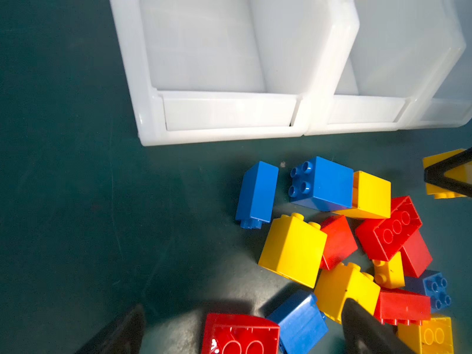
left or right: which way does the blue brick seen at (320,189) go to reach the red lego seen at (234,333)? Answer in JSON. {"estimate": "left"}
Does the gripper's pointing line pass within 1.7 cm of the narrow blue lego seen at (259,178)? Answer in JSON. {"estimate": false}
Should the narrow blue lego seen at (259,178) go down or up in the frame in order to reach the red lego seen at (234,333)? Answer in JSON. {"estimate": "down"}
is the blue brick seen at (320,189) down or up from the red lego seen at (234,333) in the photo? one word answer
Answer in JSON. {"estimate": "up"}
